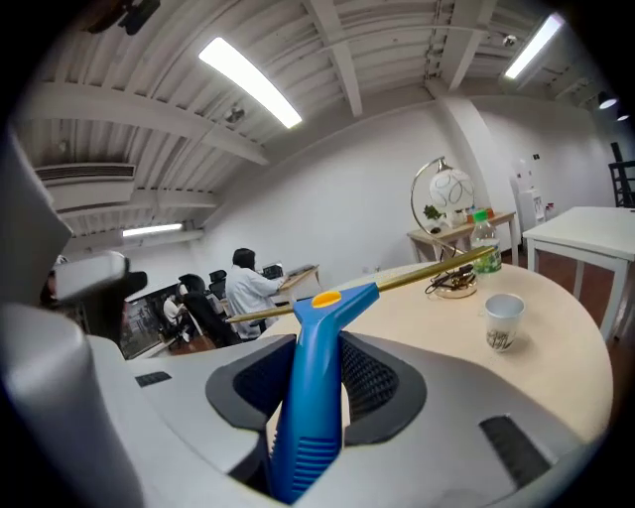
distance from camera to pixel [301, 167]?
A. 230 cm B. 162 cm
Answer:
A. 230 cm
distance from camera to pixel [218, 268]?
A. 177 cm B. 690 cm C. 349 cm
Answer:
C. 349 cm
distance from camera to pixel [341, 189]?
A. 219 cm B. 462 cm
Answer:
A. 219 cm
distance from camera to pixel [300, 151]?
A. 217 cm B. 322 cm
Answer:
A. 217 cm
distance from camera to pixel [194, 181]?
A. 127 cm B. 74 cm C. 217 cm D. 371 cm
Answer:
C. 217 cm
distance from camera to pixel [204, 197]?
A. 181 cm B. 265 cm
Answer:
B. 265 cm
